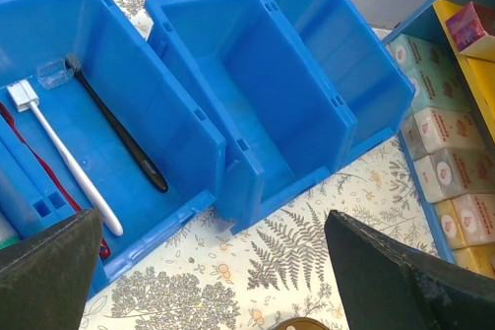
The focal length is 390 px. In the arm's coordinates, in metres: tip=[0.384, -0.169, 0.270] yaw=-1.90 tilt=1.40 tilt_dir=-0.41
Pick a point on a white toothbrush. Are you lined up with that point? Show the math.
White toothbrush: pixel (23, 95)
Where the gripper would land if lowered straight down: (97, 313)
Gap right in the image ≈ -0.107 m
Gap up in the image ≈ 0.192 m
Image right, in the arm's axes = (cos(yaw), sin(yaw)) = (cos(-1.90), sin(-1.90)) = (-0.323, -0.946)
Image up, in the arm's axes = (-sin(yaw), cos(yaw)) = (0.946, -0.323)
Move = gap right × image right + gap up × image up = -0.107 × (-0.323, -0.946) + 0.192 × (0.946, -0.323) = (0.216, 0.039) m
Target = tip + move = (0.384, -0.169) + (0.216, 0.039) = (0.600, -0.130) m
Distance to move = √(0.216² + 0.039²) = 0.219 m
Lined up (within 0.02 m)? 0.219 ≥ 0.02, so no
